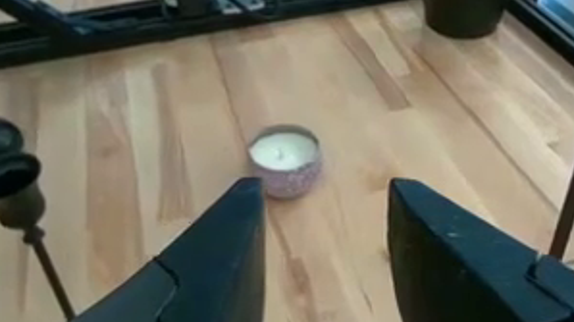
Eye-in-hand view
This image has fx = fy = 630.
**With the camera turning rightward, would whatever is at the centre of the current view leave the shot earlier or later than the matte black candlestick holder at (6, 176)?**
Later.

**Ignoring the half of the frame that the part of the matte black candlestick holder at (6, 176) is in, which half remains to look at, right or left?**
Right.

